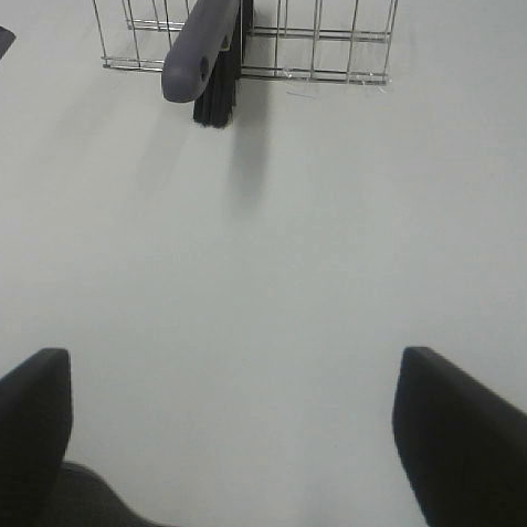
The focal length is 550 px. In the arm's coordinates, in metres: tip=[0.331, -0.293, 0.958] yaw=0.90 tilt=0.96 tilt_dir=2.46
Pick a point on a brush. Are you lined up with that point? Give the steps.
Brush: pixel (206, 46)
Spot straight below the gripper: below the picture
Error right in the picture ≈ -0.011 m
Error up in the picture ≈ 0.282 m
Picture right, in the arm's axes = (cos(yaw), sin(yaw)) = (cos(0.90), sin(0.90)) = (0.622, 0.783)
Picture up, in the arm's axes = (-sin(yaw), cos(yaw)) = (-0.783, 0.622)
Move = error right · picture right + error up · picture up = -0.011 · (0.622, 0.783) + 0.282 · (-0.783, 0.622) = (-0.228, 0.167) m
New position = tip + move = (0.331, -0.293) + (-0.228, 0.167) = (0.103, -0.126) m
Length of the move = √((-0.228)² + 0.167²) = 0.283 m
Lined up (within 0.02 m)? 0.283 ≥ 0.02, so no
